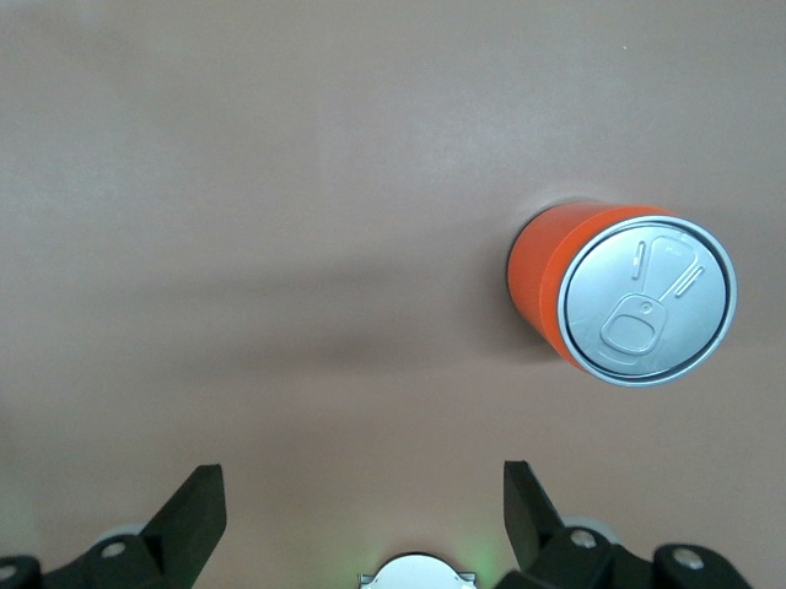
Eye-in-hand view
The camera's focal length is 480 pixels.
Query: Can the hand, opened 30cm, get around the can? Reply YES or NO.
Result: YES
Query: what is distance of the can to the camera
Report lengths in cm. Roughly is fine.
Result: 44cm
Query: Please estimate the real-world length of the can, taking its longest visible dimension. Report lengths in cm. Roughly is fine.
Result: 24cm
